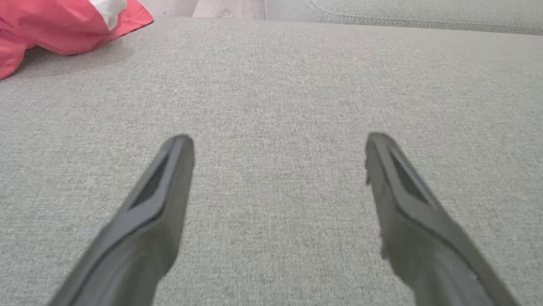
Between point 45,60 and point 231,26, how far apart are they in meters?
0.18

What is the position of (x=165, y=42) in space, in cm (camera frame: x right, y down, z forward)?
(-9.7, -10.2, 39.1)

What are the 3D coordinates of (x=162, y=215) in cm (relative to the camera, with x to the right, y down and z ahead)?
(-2.0, 1.1, 8.2)

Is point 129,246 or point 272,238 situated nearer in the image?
point 129,246

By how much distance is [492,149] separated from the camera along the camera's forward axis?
274 mm

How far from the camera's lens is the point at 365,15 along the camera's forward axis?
0.66m

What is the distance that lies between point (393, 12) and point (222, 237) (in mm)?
558

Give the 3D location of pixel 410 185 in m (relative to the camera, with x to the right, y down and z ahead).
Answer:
(0.029, 0.007, 0.091)

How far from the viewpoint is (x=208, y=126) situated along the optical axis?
10.86 inches

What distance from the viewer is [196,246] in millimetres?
207

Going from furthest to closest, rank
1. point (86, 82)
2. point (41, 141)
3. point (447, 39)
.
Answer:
point (447, 39) > point (86, 82) > point (41, 141)

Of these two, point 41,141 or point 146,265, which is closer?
point 146,265

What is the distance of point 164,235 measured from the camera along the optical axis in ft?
0.27

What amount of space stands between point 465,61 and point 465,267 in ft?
1.18

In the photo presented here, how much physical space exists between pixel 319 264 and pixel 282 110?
0.400 ft

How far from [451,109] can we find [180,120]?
19.2 cm

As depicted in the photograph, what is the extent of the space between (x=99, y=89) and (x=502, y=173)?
273mm

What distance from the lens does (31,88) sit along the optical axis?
0.31 meters

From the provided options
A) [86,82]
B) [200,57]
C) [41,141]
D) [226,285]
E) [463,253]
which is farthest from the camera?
[200,57]

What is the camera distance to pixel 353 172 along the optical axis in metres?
0.25

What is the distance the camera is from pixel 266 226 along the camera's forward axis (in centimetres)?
21.8

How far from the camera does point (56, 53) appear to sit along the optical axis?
345 millimetres

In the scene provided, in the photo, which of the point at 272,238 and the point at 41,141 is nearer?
the point at 272,238
